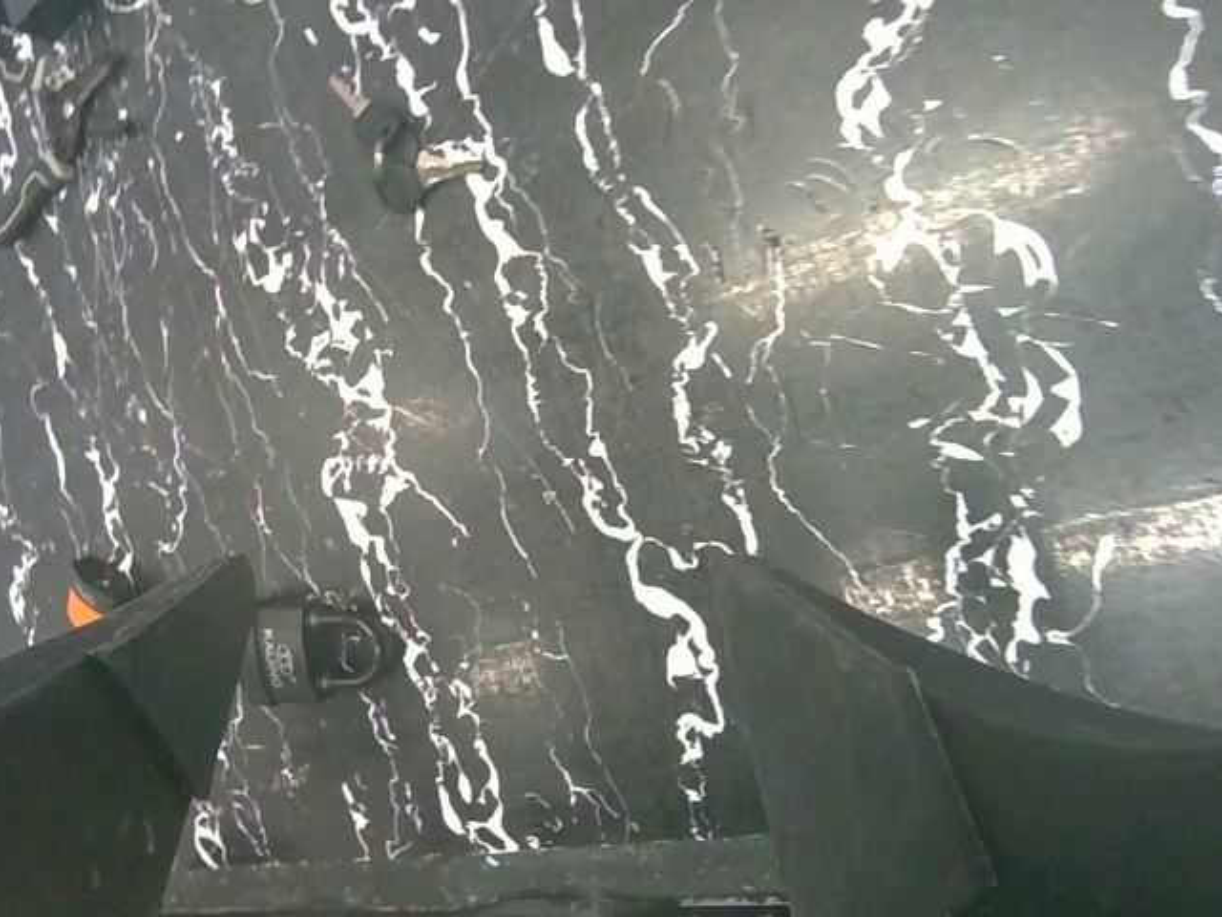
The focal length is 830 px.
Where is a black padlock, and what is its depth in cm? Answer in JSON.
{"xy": [289, 677], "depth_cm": 43.2}
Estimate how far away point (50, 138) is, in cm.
49.8
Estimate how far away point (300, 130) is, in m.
0.413
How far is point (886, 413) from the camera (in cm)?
30.1
